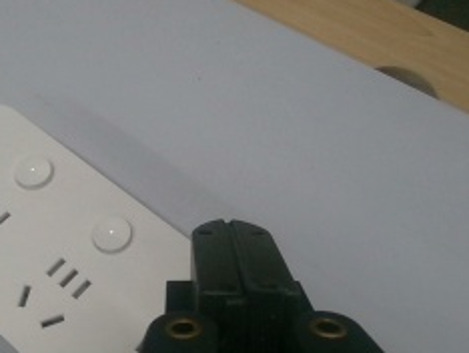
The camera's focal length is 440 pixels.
If this photo were mirrored side-to-side, on which side of centre would the round white button at (113,231) be: right or left?
Answer:
Right
Which side edge of the image is the power strip at (47,245) close to, left or right?
Answer:
Left
